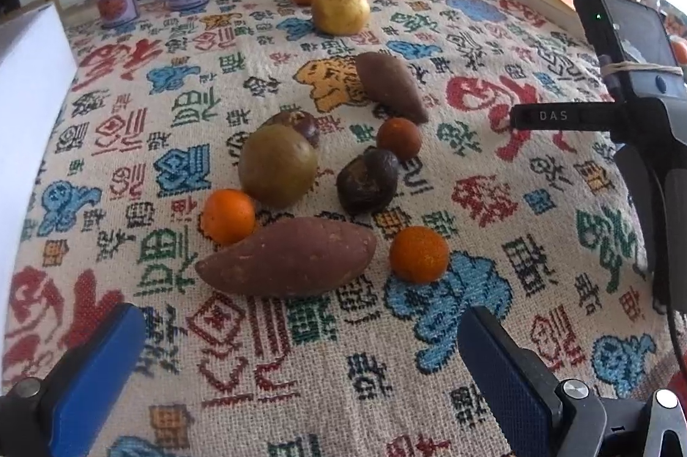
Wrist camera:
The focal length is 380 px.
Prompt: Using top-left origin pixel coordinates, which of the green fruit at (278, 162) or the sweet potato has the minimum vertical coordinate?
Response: the green fruit

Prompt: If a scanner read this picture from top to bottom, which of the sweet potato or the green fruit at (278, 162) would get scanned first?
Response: the green fruit

